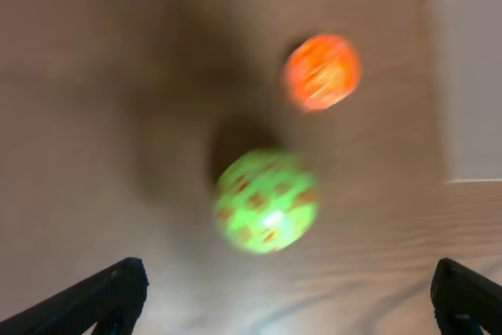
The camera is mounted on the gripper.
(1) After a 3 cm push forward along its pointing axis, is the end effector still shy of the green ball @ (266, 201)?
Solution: yes
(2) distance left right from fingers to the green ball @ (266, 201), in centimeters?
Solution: left: 0.9
